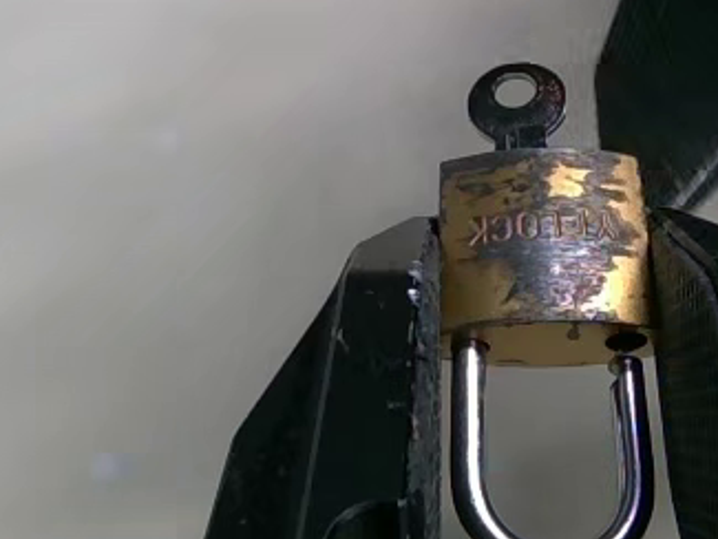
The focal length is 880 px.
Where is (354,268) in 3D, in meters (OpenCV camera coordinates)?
(0.000, 0.000, 0.085)

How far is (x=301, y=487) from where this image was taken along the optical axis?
0.208 ft

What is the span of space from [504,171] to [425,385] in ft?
0.109

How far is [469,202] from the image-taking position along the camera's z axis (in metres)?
0.096

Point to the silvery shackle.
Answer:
(551, 456)

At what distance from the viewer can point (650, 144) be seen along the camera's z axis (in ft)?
0.361

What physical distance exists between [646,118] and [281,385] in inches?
2.55

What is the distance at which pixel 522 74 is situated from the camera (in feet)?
0.348

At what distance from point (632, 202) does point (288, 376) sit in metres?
0.044

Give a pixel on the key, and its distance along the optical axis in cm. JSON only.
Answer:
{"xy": [515, 98], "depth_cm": 10.6}

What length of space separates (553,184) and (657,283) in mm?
15

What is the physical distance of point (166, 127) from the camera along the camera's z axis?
0.240 metres

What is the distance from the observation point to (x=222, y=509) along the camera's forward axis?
0.066 meters

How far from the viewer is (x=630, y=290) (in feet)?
0.294

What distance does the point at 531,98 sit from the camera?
105mm

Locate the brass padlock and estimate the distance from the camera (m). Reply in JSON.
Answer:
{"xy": [546, 241], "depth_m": 0.090}

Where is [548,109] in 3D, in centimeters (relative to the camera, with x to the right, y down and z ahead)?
(2.3, -2.0, 10.4)
